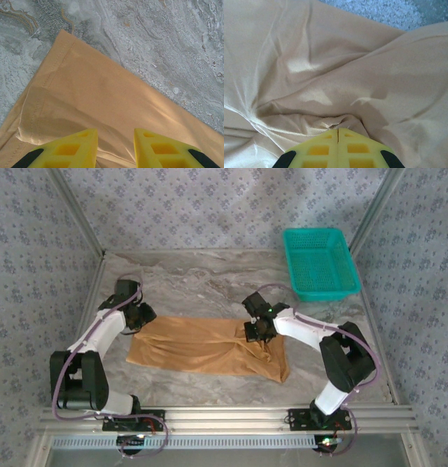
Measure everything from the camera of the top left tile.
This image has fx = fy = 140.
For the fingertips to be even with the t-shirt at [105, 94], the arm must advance 83 mm.
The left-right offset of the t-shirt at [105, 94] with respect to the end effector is 13 mm to the left.
